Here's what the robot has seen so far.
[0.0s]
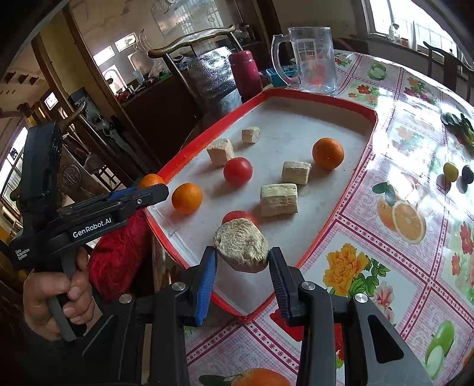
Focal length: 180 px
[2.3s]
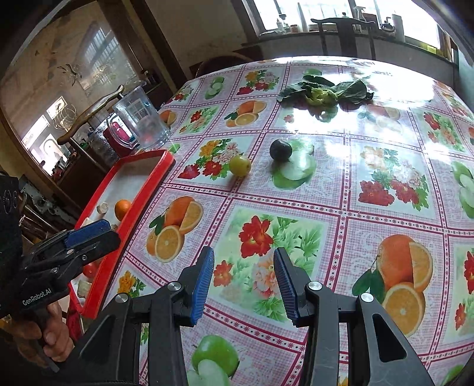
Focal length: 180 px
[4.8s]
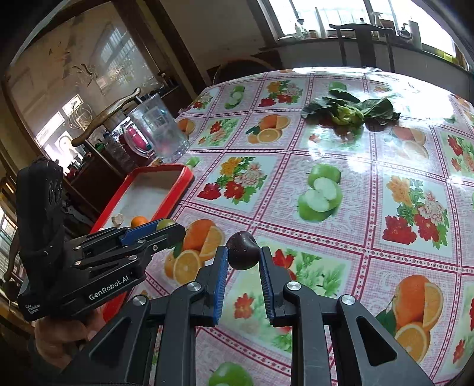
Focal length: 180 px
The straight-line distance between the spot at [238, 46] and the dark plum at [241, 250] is 71.2in.
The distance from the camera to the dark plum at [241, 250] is 4.8in.
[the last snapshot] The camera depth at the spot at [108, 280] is 3.3in.
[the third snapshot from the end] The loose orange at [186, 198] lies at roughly 7.3in from the camera.
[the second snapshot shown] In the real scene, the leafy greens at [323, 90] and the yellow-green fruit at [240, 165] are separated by 7.9in, point to point.
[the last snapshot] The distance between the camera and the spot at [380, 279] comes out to 4.5in.
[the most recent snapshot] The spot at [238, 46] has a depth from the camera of 47.1in.
